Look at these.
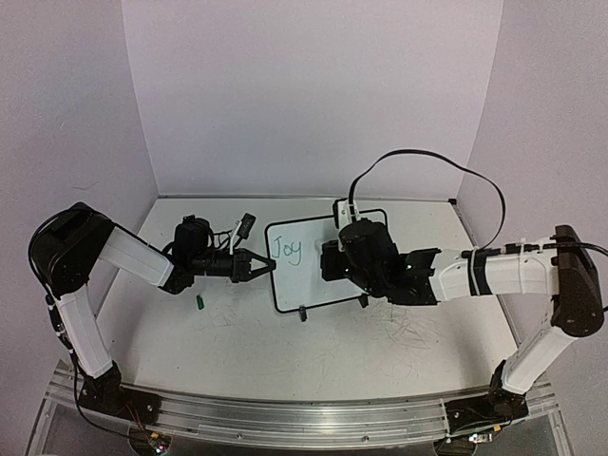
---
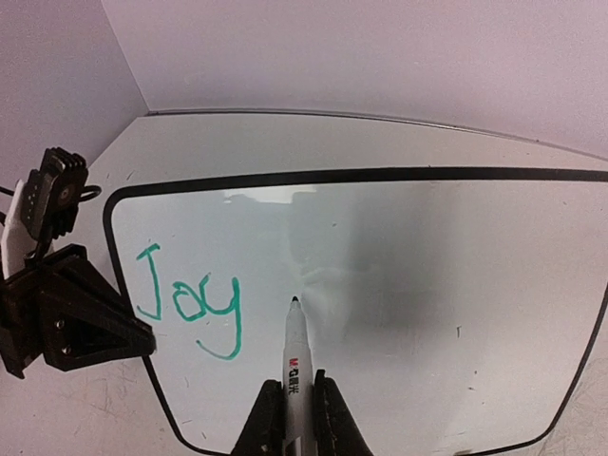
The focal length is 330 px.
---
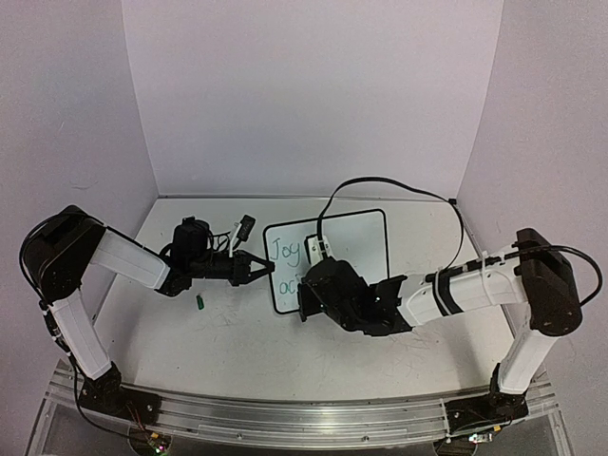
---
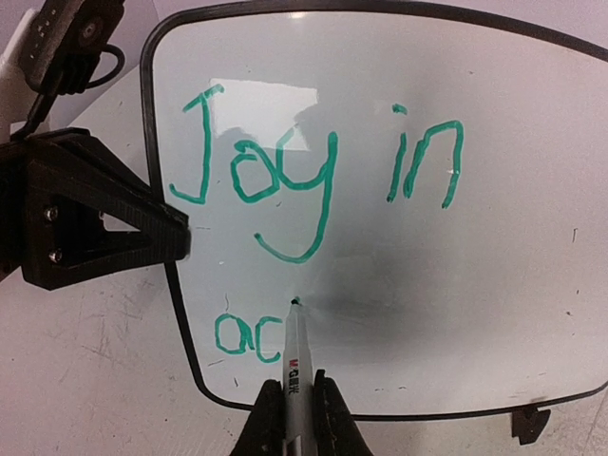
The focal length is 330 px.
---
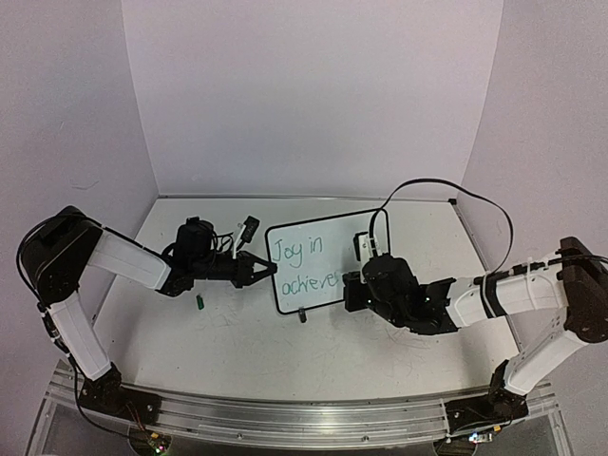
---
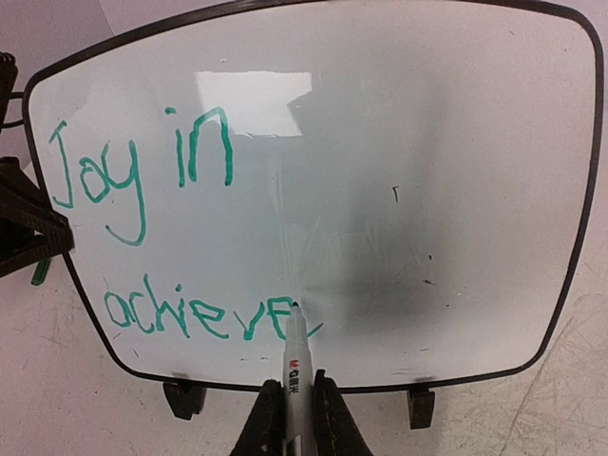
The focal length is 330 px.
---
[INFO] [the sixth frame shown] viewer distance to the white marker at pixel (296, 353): 113 mm.
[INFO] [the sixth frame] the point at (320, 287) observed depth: 160 mm.
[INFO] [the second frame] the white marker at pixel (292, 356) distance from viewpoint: 101 mm.
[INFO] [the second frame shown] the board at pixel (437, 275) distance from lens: 144 mm.
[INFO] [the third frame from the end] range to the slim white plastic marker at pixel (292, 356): 104 mm.
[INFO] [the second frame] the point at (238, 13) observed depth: 469 mm.
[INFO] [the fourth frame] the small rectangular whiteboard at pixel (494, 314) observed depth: 136 mm.
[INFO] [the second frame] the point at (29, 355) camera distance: 152 mm.
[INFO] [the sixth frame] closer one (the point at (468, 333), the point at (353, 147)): The point at (353, 147).
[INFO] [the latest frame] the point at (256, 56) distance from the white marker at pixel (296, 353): 114 mm.
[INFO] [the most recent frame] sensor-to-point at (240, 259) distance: 158 mm.
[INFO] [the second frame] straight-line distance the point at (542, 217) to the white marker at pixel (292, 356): 131 mm.
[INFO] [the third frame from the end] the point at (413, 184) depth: 117 mm.
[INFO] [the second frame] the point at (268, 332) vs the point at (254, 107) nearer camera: The point at (268, 332).
